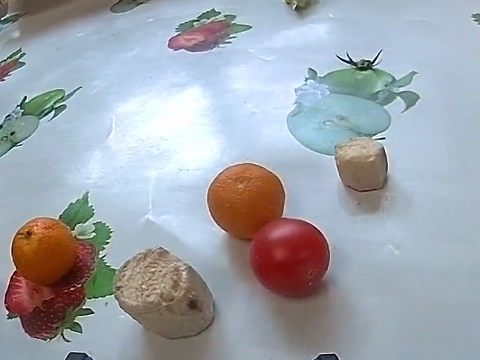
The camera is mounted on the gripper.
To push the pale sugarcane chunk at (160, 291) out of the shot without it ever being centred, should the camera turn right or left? Right.
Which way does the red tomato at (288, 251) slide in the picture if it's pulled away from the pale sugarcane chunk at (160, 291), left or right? Right.
